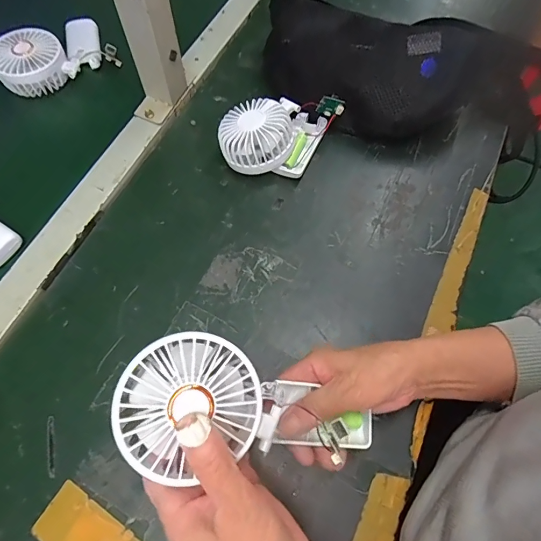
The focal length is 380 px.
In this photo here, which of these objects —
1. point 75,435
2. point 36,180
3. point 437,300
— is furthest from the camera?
point 36,180

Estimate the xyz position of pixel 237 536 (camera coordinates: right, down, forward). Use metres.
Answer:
(-0.017, 0.141, 0.203)

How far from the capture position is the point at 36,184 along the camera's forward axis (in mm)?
498

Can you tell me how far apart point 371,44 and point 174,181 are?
28.8 cm

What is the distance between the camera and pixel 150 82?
1.546 ft

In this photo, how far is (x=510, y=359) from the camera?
31.1cm

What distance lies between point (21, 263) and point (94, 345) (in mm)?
119

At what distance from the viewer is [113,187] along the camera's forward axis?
0.446m

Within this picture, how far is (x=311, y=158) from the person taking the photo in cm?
45.7

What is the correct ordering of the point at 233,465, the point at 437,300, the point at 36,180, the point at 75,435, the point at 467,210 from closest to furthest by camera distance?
the point at 233,465 → the point at 75,435 → the point at 437,300 → the point at 467,210 → the point at 36,180

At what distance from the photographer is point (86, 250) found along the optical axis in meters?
0.419

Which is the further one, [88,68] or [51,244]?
[88,68]

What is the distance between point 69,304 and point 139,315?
0.240ft

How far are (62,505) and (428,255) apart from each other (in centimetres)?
41.7

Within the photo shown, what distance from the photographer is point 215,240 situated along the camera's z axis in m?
0.430

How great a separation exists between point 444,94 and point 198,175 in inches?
12.52

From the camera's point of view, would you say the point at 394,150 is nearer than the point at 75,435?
No

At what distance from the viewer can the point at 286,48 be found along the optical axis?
0.491 metres

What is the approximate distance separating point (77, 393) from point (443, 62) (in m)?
0.537

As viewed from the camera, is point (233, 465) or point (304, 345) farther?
point (304, 345)

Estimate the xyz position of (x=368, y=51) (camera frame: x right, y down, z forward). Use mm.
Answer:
(117, -261, 459)

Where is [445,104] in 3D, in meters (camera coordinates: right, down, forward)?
(0.215, -0.204, 0.472)

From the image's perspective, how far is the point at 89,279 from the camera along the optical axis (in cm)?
40.8
